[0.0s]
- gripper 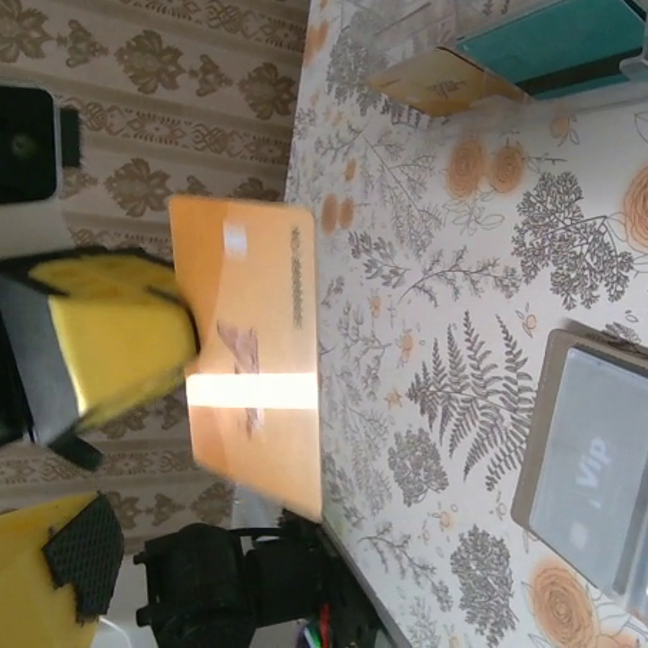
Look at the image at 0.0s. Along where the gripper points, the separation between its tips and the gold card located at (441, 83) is 27.7cm.
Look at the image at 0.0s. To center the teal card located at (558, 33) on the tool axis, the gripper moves 7.1cm right and 7.6cm up.
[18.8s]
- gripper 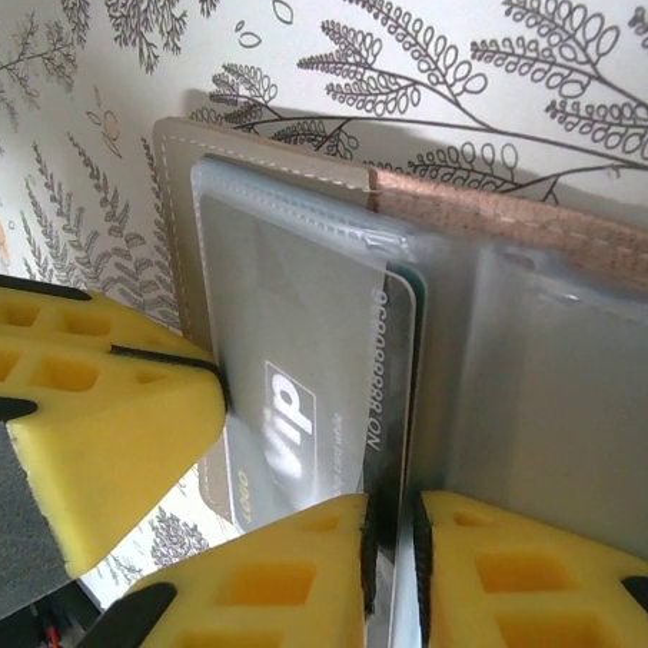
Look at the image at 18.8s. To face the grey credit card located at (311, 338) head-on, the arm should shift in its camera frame up.
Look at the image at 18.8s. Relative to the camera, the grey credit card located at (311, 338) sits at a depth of 9.8cm.
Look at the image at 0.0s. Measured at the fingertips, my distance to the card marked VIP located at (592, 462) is 18.0cm.
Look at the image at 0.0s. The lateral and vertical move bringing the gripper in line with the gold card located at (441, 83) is 3.1cm right and 5.1cm up.
